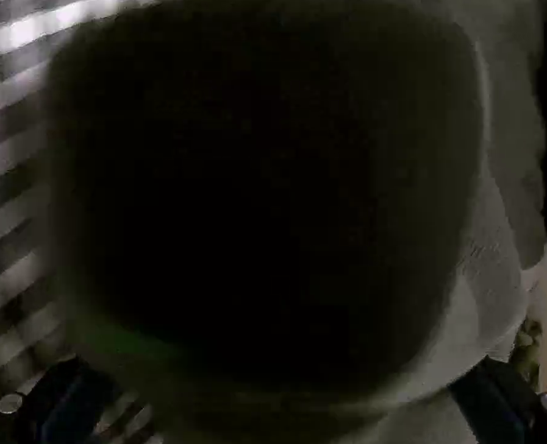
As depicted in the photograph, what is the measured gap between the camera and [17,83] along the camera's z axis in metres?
0.094

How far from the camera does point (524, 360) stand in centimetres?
95.2

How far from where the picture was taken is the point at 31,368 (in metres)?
0.112

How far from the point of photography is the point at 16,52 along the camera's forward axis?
9.0 centimetres

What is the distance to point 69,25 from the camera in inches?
4.00

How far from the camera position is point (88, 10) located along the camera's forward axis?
0.105 m

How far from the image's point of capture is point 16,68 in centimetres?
9.2

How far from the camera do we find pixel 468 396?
83mm

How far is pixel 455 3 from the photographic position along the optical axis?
27.9 cm
